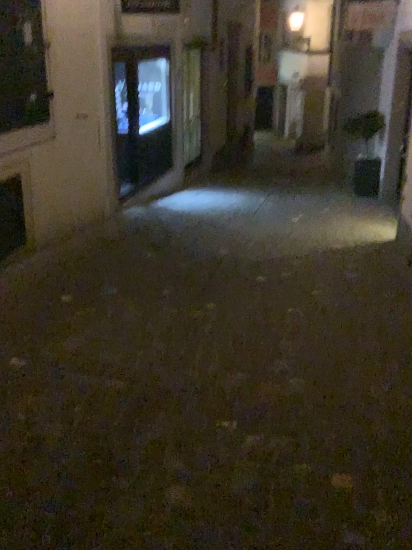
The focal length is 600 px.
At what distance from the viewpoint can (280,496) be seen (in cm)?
229

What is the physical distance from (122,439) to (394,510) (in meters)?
1.14

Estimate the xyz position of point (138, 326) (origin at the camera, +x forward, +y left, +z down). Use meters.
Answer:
(3.85, 0.43, 0.32)

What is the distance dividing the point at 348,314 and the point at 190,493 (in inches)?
82.4

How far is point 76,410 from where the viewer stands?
2842mm

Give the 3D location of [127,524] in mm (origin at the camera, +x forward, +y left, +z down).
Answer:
(2100, 268, 851)

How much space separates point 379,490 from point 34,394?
1.65 m

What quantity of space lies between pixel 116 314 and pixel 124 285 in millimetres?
302

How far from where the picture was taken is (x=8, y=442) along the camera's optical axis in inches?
101

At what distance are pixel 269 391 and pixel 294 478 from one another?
73 centimetres

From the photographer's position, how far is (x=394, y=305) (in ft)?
13.6

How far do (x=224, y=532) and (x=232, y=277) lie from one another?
8.47 feet

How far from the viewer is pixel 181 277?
442 centimetres

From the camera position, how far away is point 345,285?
173 inches

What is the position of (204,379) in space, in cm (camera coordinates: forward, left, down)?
(318, 1, 55)

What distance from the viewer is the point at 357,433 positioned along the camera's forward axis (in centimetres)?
268

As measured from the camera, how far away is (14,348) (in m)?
3.43

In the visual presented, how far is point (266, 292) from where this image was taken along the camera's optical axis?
429 centimetres
